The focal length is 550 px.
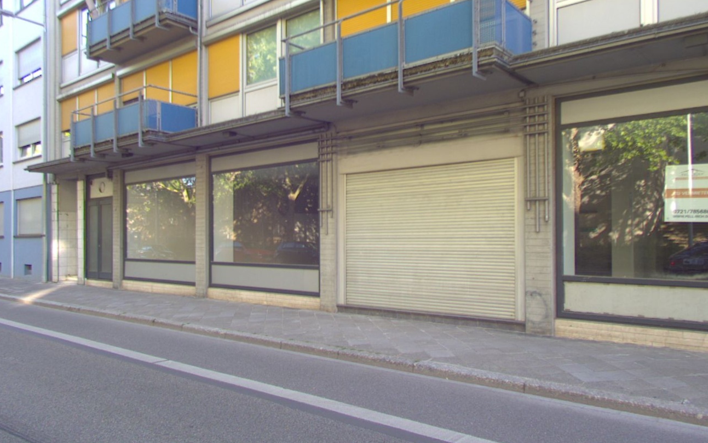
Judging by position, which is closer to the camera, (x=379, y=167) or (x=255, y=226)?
(x=379, y=167)

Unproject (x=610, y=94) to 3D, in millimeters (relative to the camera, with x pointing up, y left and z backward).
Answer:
(1668, -3451, -7745)

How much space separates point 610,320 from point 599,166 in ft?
19.5

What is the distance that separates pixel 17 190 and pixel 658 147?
20.8 m

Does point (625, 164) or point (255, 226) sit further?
point (255, 226)

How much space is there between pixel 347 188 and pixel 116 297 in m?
7.32

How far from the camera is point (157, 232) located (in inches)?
638

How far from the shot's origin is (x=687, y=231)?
18632 mm

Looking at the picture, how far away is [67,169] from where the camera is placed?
53.6ft

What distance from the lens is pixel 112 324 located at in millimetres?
10196

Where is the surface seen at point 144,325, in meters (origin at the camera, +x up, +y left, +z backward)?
(-1.94, 4.03, -10.17)

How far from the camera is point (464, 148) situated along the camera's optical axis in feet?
29.4

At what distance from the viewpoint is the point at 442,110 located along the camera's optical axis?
9.08 metres

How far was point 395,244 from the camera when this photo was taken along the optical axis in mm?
9745

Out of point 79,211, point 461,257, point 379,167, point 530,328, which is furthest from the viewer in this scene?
point 79,211

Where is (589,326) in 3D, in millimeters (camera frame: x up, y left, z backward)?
(-1404, -3210, -7769)

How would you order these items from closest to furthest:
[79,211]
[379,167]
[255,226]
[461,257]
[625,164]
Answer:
1. [461,257]
2. [379,167]
3. [625,164]
4. [79,211]
5. [255,226]

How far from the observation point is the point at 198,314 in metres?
10.6

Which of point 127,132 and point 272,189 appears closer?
point 127,132

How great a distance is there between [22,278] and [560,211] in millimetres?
19264

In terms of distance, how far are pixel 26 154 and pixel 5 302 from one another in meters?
8.26

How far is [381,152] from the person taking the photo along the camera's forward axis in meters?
9.92

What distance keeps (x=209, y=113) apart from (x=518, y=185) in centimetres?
776
